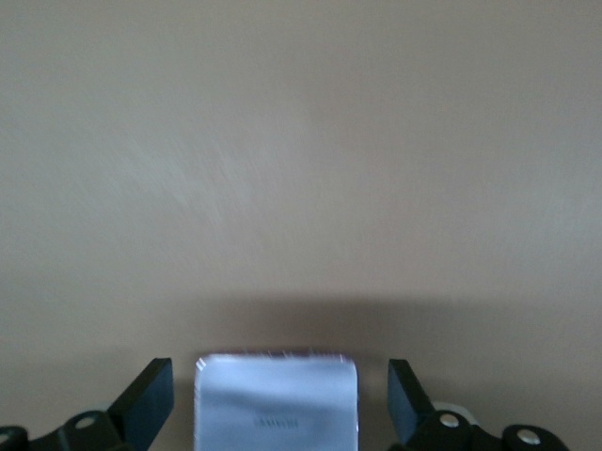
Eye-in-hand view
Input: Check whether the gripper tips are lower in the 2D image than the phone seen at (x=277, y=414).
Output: no
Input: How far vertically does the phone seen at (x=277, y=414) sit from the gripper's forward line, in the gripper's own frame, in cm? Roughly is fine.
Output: down 2 centimetres
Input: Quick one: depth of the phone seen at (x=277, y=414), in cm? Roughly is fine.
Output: about 16 centimetres
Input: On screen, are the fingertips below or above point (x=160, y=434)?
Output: above
